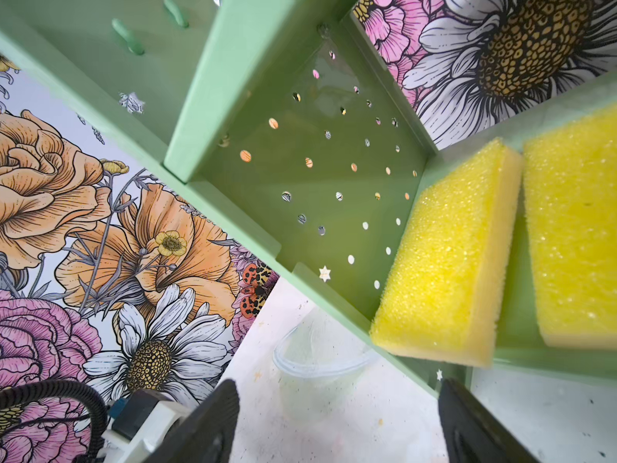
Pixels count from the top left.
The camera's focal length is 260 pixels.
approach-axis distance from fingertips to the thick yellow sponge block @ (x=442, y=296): 4 centimetres.
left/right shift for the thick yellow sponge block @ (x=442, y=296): 5 centimetres to the right.
